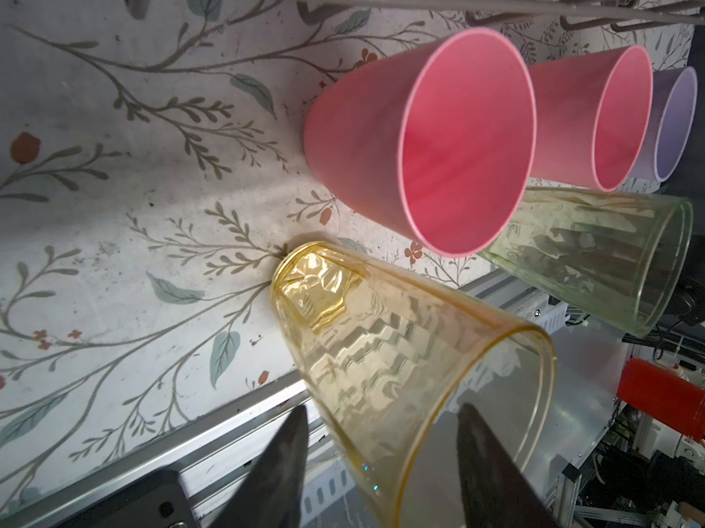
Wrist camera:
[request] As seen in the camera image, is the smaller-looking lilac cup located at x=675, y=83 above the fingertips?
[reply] yes
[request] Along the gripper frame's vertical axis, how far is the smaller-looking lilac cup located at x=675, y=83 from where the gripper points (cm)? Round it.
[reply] 8 cm up
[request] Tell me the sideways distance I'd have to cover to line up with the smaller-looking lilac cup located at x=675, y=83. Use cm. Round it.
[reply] 21 cm right
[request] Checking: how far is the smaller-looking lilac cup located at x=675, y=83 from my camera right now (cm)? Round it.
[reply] approximately 23 cm
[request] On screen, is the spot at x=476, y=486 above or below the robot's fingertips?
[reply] below
